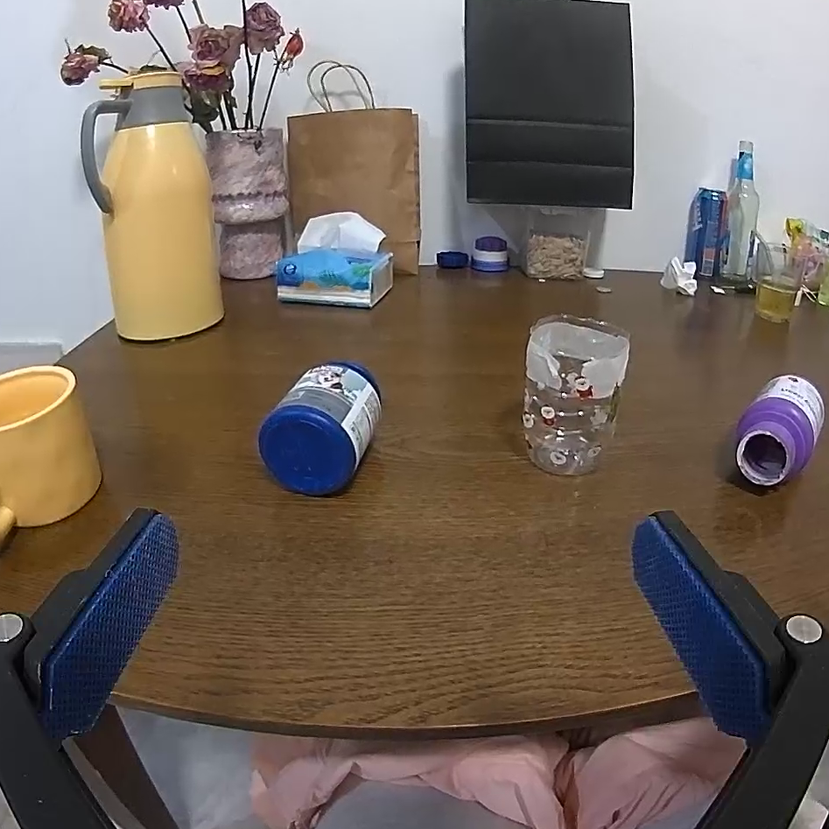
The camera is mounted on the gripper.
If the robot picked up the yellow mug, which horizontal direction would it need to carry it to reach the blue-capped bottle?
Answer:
Right.
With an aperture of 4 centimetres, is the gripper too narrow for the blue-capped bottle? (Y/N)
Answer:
Y.
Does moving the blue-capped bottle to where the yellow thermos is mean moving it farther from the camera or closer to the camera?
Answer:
Farther.
